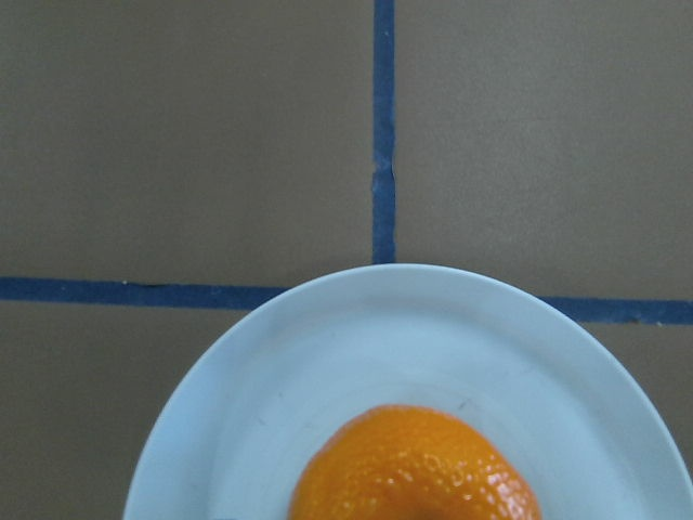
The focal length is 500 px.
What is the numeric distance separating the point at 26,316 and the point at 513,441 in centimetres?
19.8

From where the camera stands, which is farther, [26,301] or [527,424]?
[26,301]

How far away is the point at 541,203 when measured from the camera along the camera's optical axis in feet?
0.703

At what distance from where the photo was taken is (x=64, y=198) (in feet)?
0.722

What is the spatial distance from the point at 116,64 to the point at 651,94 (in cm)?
25.0

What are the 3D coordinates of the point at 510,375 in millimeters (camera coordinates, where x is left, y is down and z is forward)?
(-60, 43, 186)

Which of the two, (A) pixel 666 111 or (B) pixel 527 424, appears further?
(A) pixel 666 111

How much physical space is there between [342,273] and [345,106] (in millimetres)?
87

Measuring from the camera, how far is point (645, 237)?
0.685 ft

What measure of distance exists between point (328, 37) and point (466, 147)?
3.39 inches

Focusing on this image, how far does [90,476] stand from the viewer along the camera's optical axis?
18.9 cm

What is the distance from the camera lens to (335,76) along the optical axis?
0.770ft

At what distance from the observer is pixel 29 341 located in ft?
0.664

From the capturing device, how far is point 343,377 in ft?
0.619

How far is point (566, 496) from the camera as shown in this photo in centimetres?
17.8

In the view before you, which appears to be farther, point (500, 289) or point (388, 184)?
point (388, 184)

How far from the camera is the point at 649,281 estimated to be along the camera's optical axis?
8.01 inches

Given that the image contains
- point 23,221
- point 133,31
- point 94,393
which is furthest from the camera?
point 133,31

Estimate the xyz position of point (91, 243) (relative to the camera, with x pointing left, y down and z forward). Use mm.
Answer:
(110, -6, 214)

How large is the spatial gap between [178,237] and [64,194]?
0.056 metres

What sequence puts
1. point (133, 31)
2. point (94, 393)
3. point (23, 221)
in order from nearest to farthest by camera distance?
point (94, 393) → point (23, 221) → point (133, 31)

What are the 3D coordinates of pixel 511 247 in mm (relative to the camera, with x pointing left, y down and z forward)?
(-68, -5, 209)

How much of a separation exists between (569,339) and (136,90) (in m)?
0.216
